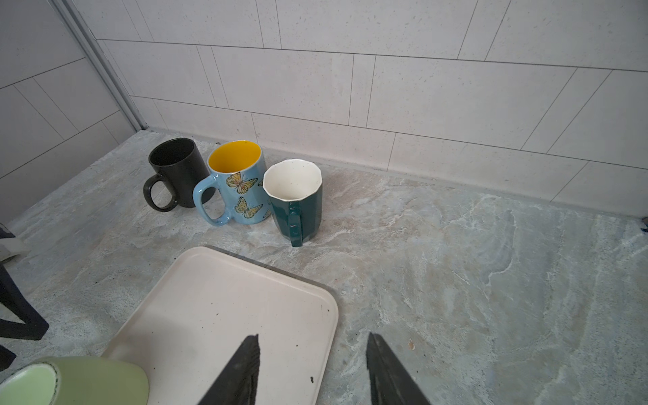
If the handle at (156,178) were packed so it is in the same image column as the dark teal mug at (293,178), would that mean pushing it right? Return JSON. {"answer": "yes"}
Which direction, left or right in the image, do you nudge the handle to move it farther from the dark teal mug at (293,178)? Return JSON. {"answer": "left"}
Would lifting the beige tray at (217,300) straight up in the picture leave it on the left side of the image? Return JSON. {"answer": "yes"}
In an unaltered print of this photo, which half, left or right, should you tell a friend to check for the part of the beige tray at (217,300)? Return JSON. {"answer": "left"}
